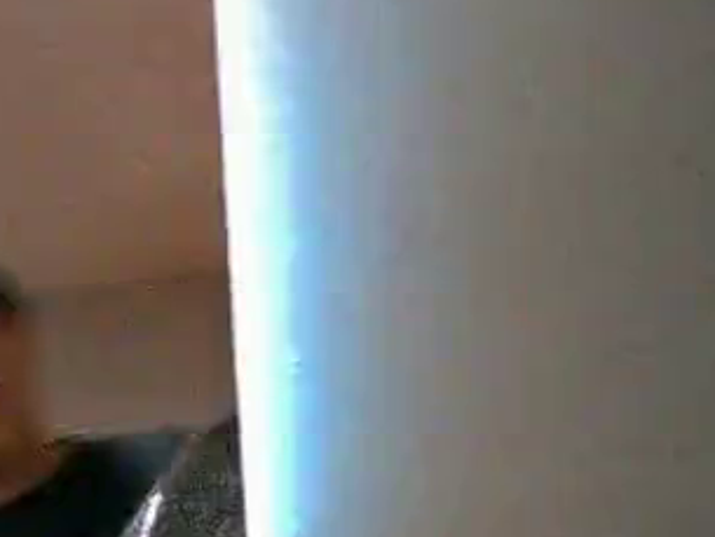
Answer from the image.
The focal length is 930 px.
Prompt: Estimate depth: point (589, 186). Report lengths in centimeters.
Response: 4.3 centimeters

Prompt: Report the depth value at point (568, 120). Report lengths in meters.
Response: 0.042 meters

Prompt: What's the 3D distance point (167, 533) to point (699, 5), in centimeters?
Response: 5.7 centimeters

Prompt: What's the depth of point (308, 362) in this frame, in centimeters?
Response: 5.5 centimeters

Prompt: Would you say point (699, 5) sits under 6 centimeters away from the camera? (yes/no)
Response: Yes

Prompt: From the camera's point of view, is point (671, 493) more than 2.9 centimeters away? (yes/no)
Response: Yes

